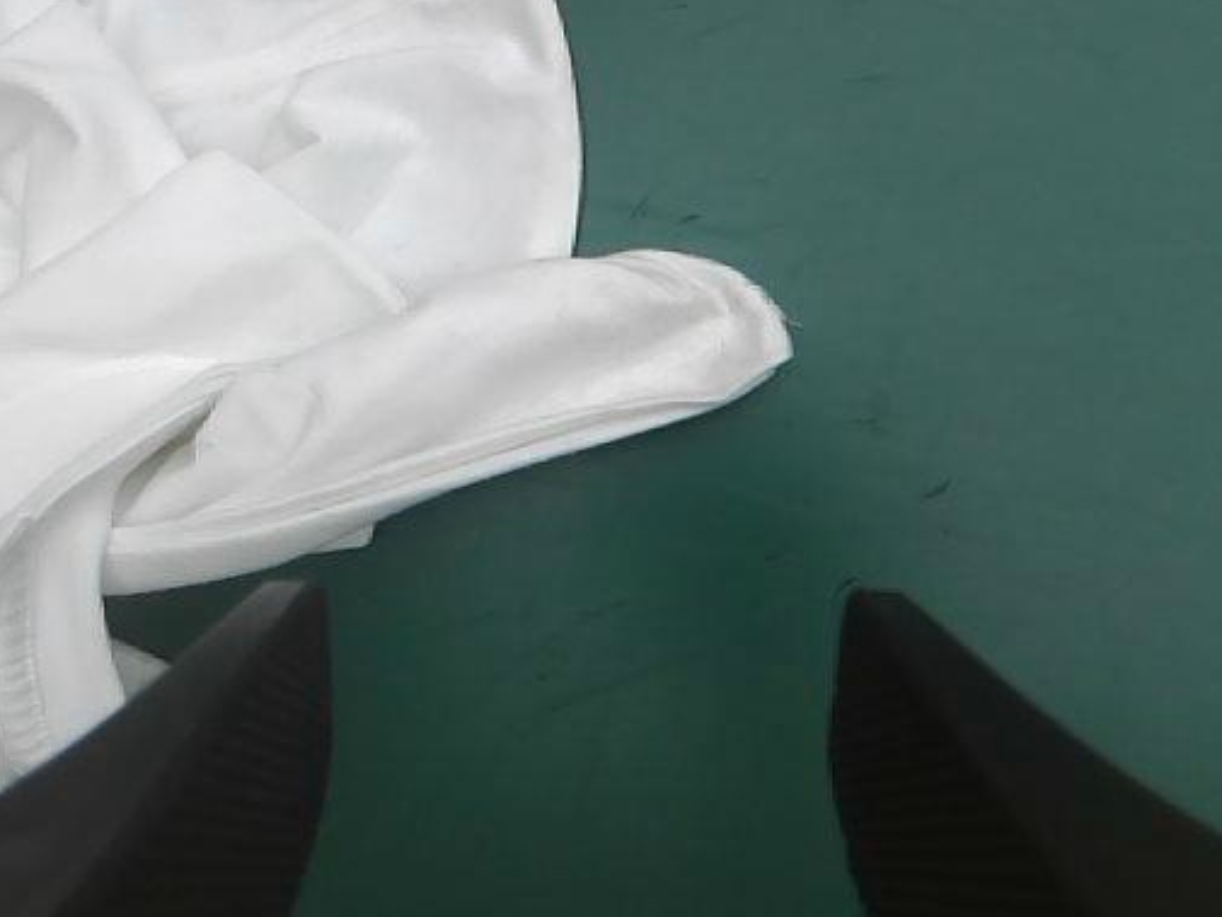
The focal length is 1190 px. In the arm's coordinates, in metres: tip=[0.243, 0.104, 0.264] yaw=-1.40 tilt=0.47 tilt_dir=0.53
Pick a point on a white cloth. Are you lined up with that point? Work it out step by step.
White cloth: at (192, 274)
Going straight down, the gripper lands at: (698, 538)
Offset right in the image: about -0.134 m
Offset up in the image: about 0.067 m
Image right, in the arm's axes = (cos(yaw), sin(yaw)) = (cos(-1.40), sin(-1.40)) = (0.170, -0.985)
Image up, in the arm's axes = (-sin(yaw), cos(yaw)) = (0.985, 0.170)
Move = offset right * image right + offset up * image up = -0.134 * (0.170, -0.985) + 0.067 * (0.985, 0.170) = (0.043, 0.143) m
Target = tip + move = (0.243, 0.104) + (0.043, 0.143) = (0.286, 0.247) m
Length of the move = sqrt(0.043^2 + 0.143^2) = 0.149 m
Lined up (within 0.02 m)? 0.149 >= 0.02, so no
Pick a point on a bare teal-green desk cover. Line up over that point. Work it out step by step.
Bare teal-green desk cover: at (998, 93)
Going straight down, the gripper lands at: (698, 538)
Offset right in the image: about 0.073 m
Offset up in the image: about 0.112 m
Image right, in the arm's axes = (cos(yaw), sin(yaw)) = (cos(-1.40), sin(-1.40)) = (0.170, -0.985)
Image up, in the arm's axes = (-sin(yaw), cos(yaw)) = (0.985, 0.170)
Move = offset right * image right + offset up * image up = 0.073 * (0.170, -0.985) + 0.112 * (0.985, 0.170) = (0.123, -0.053) m
Target = tip + move = (0.243, 0.104) + (0.123, -0.053) = (0.366, 0.051) m
Length of the move = sqrt(0.123^2 + (-0.053)^2) = 0.134 m
Lined up before moving (within 0.02 m)? 0.134 >= 0.02, so no
